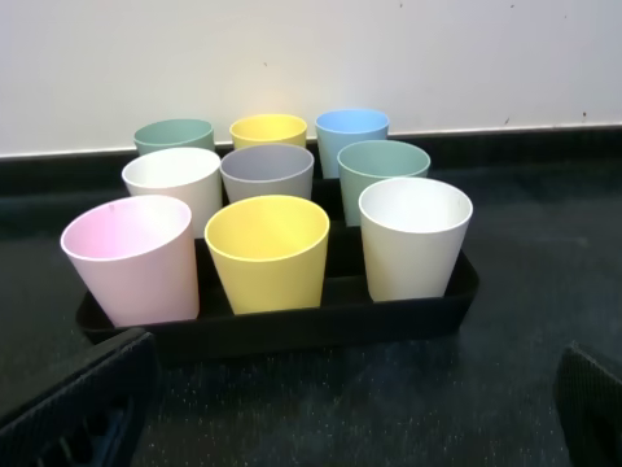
How far into the scene is point x=149, y=195, counting from the camera in mm? Roughly is fine.

294 mm

How far into the scene is point x=152, y=427, counting from the camera in mm? Roughly is fine.

244 mm

How far into the scene is point x=503, y=314, counting from the camera in mm? Roughly is fine.

305 mm

How far into the scene is point x=531, y=217, counting from the camera in mm? Roughly is fine.

419 mm

